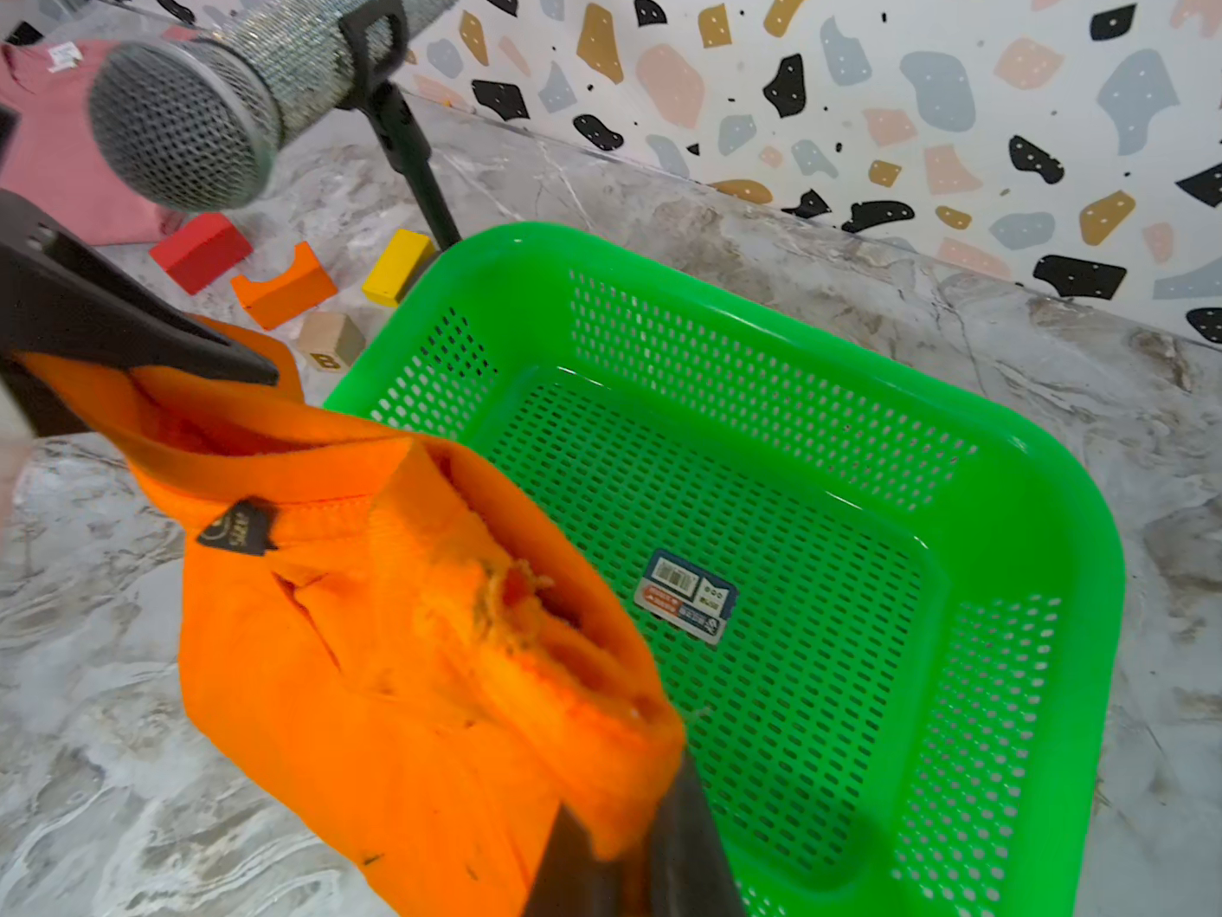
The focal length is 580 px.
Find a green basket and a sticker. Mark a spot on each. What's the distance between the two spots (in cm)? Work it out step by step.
Green basket: pixel (892, 704), depth: about 32.2 cm
Sticker: pixel (684, 596), depth: about 34.7 cm
Difference in the image plane: about 12.3 cm
Depth difference = 34.7 - 32.2 = 2.5 cm
Total distance = sqrt(difference in the image plane^2 + depth difference^2) = sqrt(12.3^2 + 2.5^2) = 12.6 cm
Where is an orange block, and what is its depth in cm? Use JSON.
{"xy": [275, 300], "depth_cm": 42.6}
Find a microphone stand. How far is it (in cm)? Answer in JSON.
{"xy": [401, 133], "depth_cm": 30.6}
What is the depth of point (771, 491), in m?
0.38
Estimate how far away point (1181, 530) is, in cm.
35.8
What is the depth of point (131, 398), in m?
0.15
